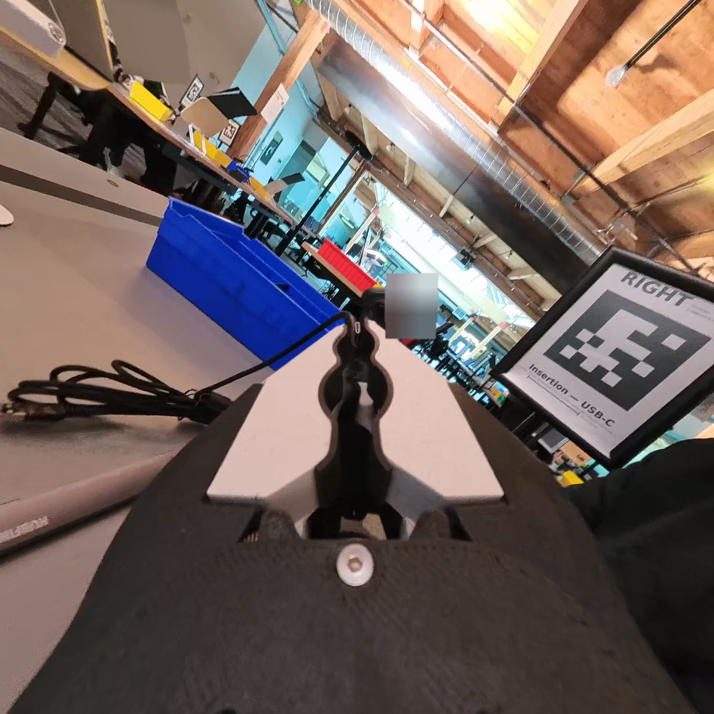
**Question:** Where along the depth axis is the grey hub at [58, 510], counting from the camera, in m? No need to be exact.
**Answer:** 0.15 m

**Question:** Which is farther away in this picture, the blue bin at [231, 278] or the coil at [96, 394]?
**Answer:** the blue bin

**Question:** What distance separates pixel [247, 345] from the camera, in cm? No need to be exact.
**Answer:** 44 cm

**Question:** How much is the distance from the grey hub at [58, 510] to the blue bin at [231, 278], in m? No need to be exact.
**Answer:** 0.32 m

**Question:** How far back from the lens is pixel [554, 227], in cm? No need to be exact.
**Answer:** 352 cm

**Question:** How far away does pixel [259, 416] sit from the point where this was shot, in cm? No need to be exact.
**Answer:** 8 cm

